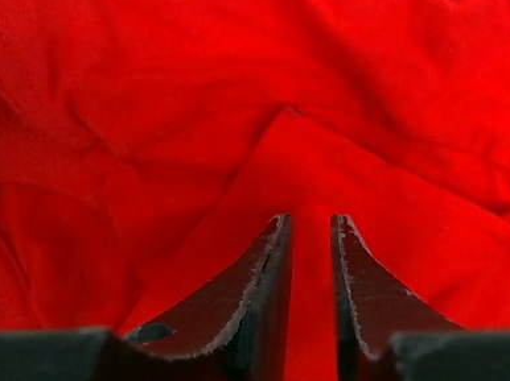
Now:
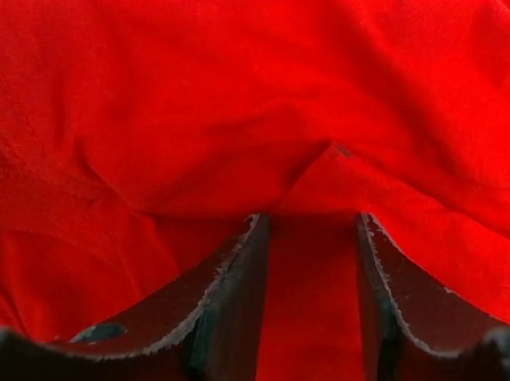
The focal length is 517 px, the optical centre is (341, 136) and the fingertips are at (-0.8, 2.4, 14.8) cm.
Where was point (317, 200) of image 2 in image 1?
[277, 155]
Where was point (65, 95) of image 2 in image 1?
[59, 60]
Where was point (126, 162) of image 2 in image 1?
[111, 118]
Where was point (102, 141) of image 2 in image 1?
[90, 97]
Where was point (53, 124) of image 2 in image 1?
[50, 84]
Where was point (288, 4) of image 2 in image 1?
out of view
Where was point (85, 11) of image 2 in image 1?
out of view
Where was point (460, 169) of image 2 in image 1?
[402, 128]
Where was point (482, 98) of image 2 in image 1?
[419, 67]
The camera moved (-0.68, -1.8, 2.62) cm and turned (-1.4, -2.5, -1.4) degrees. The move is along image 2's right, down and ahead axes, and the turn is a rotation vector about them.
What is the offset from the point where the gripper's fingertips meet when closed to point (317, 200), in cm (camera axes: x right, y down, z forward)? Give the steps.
Match in image 1: (277, 155)
Lens distortion: small
Corrected for the turn = (277, 155) rotated by (1.4, 2.5, 1.4) degrees = (300, 141)
Parallax in y = 141 - 200 = -59 px
Pixels from centre = 141 - 136 = 5 px
Depth = (focal length * move down - pixels from centre * move ahead) / parallax = (517 * (-1.8) - 5 * 2.62) / (-59) = (-930.6 - 13.1) / (-59) = -943.7 / (-59) = 16.0 cm
Right of the camera = (x - centre x) * depth / focal length = (317 - 341) * 16.0 / 517 = -0.7 cm
Down from the camera = (y - centre y) * depth / focal length = (200 - 136) * 16.0 / 517 = 2.0 cm
Offset = (right, down, depth) - fingertips = (-0.7, 2.0, 16.0) - (-0.8, 2.4, 14.8) = (0.1, -0.4, 1.2) cm
Between the fingers? maybe
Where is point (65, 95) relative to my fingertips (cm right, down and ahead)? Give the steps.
Match in image 1: (59, 60)
Lens distortion: small
Corrected for the turn = (59, 60) rotated by (1.4, 2.5, 1.4) degrees = (89, 42)
Parallax in y = 42 - 95 = -53 px
Pixels from centre = 42 - 136 = -94 px
Depth = (focal length * move down - pixels from centre * move ahead) / parallax = (517 * (-1.8) - (-94) * 2.62) / (-53) = (-930.6 - (-246.28)) / (-53) = -684.32 / (-53) = 12.9 cm
Right of the camera = (x - centre x) * depth / focal length = (65 - 341) * 12.9 / 517 = -6.9 cm
Down from the camera = (y - centre y) * depth / focal length = (95 - 136) * 12.9 / 517 = -1.0 cm
Offset = (right, down, depth) - fingertips = (-6.9, -1.0, 12.9) - (-0.8, 2.4, 14.8) = (-6.1, -3.4, -1.9) cm
Between the fingers? no
